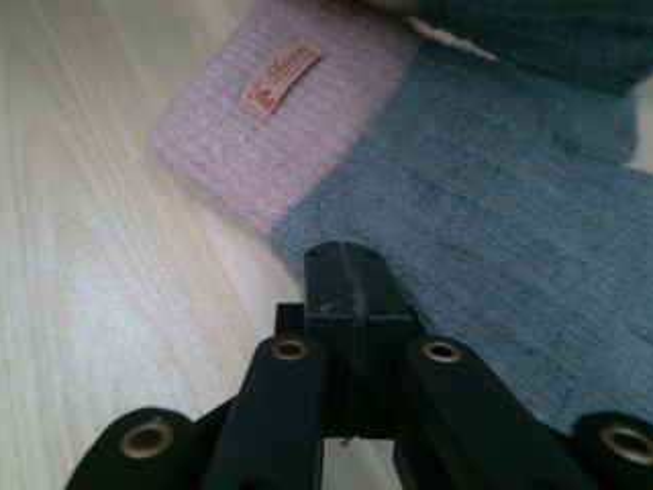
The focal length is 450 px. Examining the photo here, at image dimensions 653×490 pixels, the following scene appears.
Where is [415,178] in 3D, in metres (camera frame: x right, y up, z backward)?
(0.022, 0.017, -0.115)

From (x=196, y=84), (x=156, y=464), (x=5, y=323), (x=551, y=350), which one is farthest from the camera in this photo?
(x=196, y=84)

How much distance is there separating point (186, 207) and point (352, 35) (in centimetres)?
7.7

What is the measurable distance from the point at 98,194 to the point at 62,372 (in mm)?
53

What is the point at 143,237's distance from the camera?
0.13m

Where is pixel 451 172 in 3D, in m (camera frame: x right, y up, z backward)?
(0.031, 0.018, -0.114)

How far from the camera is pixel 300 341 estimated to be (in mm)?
68

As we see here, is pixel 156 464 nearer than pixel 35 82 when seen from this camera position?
Yes

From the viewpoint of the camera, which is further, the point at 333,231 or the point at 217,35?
the point at 217,35

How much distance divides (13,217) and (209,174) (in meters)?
0.06

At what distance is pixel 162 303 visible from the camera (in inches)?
4.65

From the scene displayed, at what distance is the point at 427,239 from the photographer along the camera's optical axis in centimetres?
10.4

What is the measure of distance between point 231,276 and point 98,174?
0.189ft

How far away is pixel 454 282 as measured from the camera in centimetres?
9.9

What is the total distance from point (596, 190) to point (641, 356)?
3.9cm

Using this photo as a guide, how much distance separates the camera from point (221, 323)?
116 millimetres

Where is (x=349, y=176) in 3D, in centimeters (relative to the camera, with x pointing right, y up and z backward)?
(0.6, 1.8, -11.7)

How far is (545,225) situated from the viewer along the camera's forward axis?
0.10 meters

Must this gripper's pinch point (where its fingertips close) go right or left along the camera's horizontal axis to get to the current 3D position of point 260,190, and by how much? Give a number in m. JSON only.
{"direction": "left", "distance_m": 0.018}

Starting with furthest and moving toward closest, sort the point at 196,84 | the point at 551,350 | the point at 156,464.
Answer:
the point at 196,84, the point at 551,350, the point at 156,464

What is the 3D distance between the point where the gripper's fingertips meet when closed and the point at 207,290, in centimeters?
3.5

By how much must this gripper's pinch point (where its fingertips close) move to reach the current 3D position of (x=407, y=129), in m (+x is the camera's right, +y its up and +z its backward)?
(0.021, 0.039, -0.012)

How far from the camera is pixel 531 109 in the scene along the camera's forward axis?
12.4cm

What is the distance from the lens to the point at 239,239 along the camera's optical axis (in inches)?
4.90

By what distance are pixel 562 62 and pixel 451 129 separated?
0.113ft

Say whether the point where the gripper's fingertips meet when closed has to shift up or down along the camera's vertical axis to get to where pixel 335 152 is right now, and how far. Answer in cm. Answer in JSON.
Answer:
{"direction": "up", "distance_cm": 3.2}

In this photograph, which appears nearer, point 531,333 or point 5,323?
point 531,333
